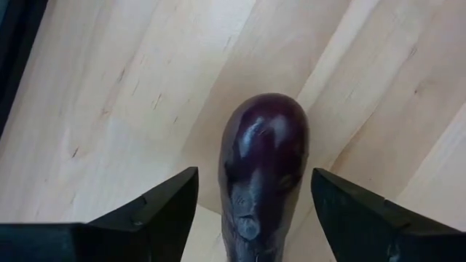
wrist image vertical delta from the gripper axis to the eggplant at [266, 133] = 2 cm up
